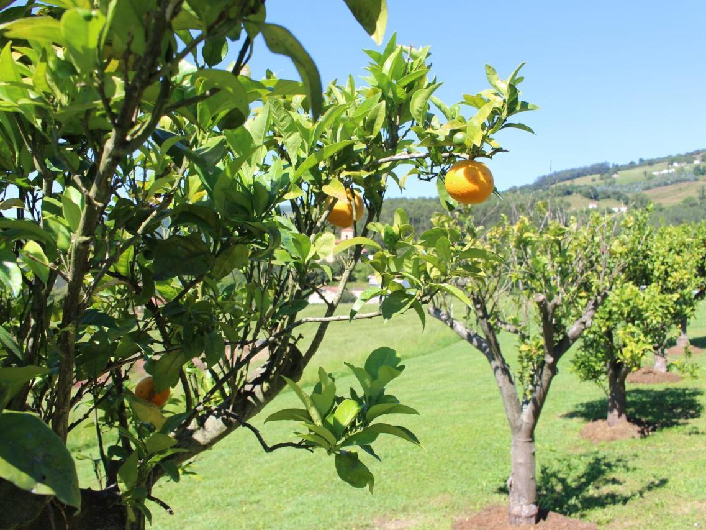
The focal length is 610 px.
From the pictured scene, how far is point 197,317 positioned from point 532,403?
496cm

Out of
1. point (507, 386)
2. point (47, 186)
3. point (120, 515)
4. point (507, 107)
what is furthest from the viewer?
point (507, 386)

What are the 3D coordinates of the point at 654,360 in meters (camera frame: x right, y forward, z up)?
(6.23, 12.79, -1.97)

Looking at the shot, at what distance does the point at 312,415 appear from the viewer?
3.36 ft

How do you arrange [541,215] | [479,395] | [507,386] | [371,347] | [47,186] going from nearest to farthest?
[47,186] → [507,386] → [541,215] → [479,395] → [371,347]

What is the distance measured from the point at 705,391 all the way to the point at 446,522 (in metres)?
6.47

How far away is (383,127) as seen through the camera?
1.56 metres

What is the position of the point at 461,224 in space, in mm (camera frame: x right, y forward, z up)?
(1140, 6463, 424)

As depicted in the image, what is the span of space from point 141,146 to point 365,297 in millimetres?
522

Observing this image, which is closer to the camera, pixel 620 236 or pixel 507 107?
pixel 507 107

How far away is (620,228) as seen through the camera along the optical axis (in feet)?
30.9

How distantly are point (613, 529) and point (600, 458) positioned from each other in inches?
90.1

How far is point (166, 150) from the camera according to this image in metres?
0.75

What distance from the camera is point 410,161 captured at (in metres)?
1.51

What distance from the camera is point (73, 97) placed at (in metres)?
0.69

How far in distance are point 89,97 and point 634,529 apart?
6130 millimetres

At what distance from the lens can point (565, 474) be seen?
23.6 ft

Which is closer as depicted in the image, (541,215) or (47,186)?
(47,186)

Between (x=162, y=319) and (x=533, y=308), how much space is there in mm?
6448

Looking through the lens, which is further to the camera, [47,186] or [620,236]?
[620,236]

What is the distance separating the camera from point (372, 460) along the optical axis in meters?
8.19

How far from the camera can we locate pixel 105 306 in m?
1.64

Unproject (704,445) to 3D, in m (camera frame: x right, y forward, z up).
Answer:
(4.36, 7.71, -2.24)
